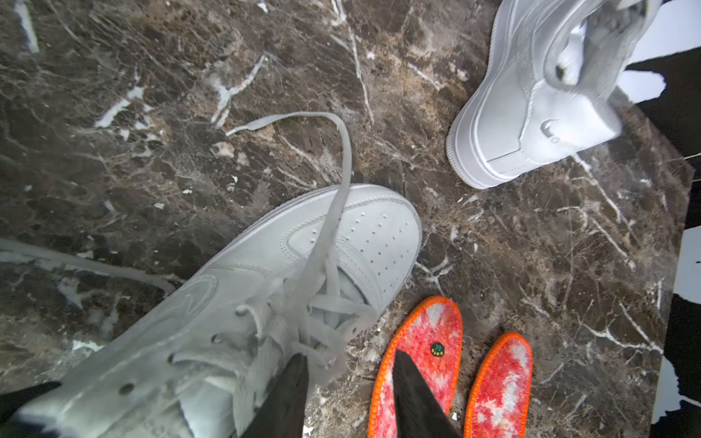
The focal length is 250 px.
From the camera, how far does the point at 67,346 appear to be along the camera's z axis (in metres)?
0.156

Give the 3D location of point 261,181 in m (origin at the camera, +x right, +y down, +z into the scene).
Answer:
(-0.069, -0.033, 0.199)

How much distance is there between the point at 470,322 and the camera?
0.832ft

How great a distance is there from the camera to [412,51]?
0.252 metres

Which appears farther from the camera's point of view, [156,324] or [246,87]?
[246,87]

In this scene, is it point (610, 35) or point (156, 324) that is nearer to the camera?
point (156, 324)

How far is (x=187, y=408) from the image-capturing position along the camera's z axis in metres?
0.084

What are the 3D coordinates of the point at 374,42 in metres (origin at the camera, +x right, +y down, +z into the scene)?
(0.027, -0.166, 0.239)

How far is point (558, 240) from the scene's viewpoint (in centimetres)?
30.2

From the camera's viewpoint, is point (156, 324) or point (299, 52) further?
point (299, 52)

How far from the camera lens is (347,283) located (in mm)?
142

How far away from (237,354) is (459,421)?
9.95 inches

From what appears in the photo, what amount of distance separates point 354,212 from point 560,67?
0.209 metres

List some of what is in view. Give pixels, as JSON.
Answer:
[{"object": "laces", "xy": [326, 234]}]

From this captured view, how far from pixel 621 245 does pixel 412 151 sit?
344 mm

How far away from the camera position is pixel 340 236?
15.4cm

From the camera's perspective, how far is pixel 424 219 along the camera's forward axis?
0.244 metres

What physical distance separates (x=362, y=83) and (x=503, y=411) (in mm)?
336
